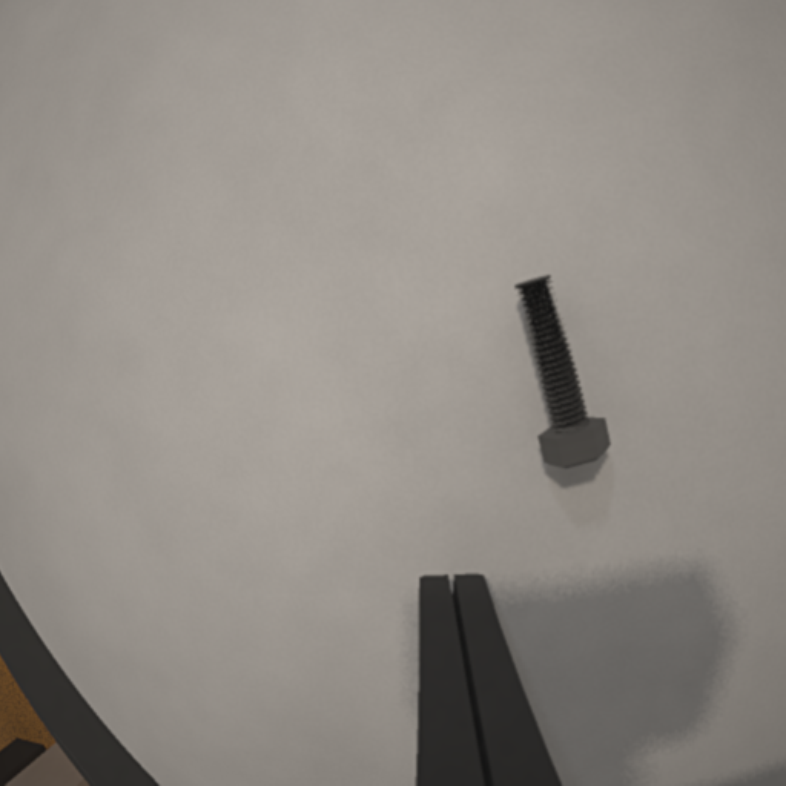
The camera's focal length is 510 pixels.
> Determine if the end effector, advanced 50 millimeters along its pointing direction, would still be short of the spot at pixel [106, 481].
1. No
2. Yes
1
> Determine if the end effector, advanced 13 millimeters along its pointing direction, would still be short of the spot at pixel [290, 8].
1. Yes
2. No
1
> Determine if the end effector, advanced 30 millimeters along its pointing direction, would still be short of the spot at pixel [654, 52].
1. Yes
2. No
2
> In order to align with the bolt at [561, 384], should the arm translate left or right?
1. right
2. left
1
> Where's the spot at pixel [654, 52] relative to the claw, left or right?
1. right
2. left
1
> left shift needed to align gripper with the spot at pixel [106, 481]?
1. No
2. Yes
2
